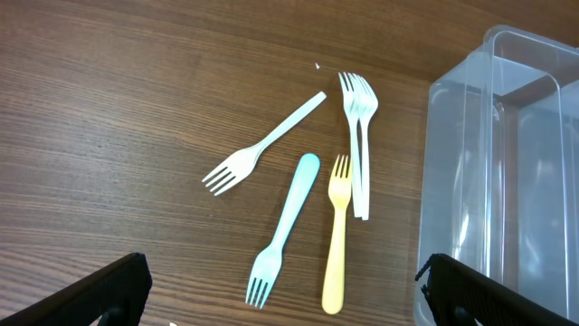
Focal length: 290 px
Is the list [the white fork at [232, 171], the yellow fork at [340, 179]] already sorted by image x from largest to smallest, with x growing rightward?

no

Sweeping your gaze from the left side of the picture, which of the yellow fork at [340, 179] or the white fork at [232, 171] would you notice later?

the yellow fork

